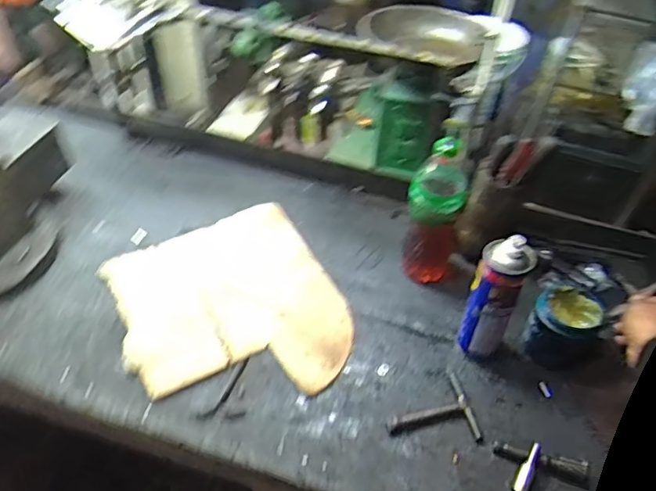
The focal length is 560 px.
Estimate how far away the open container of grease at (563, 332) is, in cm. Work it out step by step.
Endpoints: (563, 286), (563, 368)
Physical span ≈ 12.6 cm
Span in pixels = 368 − 286 = 82 px
Distance = focal length × physical span ÷ span in pixels = 560 × 12.6 ÷ 82 = 86.0 cm
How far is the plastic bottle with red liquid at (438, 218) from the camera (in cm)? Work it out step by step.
Endpoints: (453, 136), (413, 281)
Physical span ≈ 24.0 cm
Span in pixels = √((453 − 413)² + (281 − 136)²) = 150 px
Distance = focal length × physical span ÷ span in pixels = 560 × 24.0 ÷ 150 = 89.6 cm
